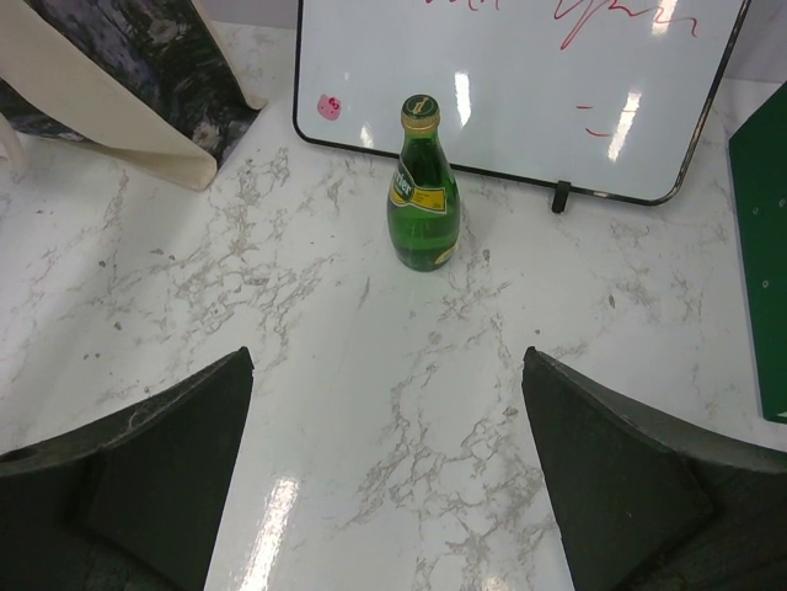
How far does the arm still need to advance before the fingertips are even with the green bottle near x=424, y=214? (in cm) -> 24
lateral offset of the green bottle near x=424, y=214 from the gripper fingers? (in cm) -> right: 3
